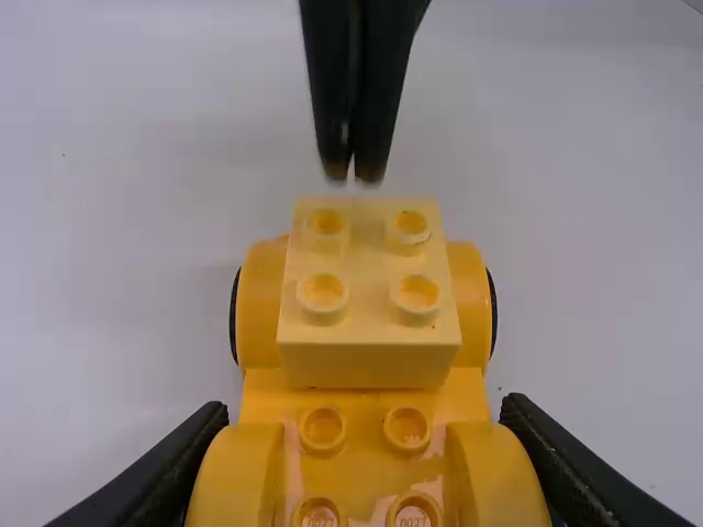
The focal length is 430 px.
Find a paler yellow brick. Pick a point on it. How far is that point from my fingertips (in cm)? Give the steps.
Where the fingertips would meet: at (363, 423), depth ≈ 9.5 cm
Paler yellow brick: at (368, 360), depth ≈ 8.0 cm
Ahead = object depth − fingertip depth = 8.0 − 9.5 = -1.5 cm
Right of the fingertips ≈ 0.1 cm
Down from the fingertips ≈ -1.7 cm
Straight-line distance = √(ahead² + right² + down²) = √((-1.5)² + 0.1² + (-1.7)²) = 2.3 cm
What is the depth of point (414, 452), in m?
0.081
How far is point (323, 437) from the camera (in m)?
0.084
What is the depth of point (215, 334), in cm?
12.0
